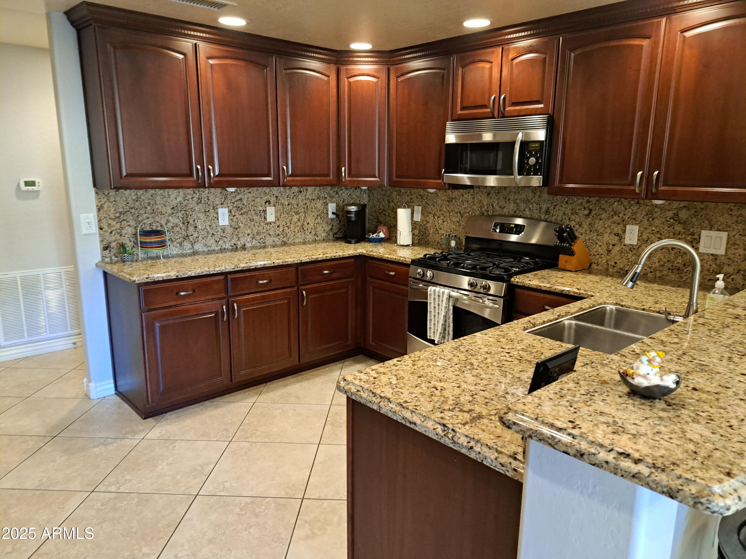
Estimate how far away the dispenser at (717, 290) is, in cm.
214.4
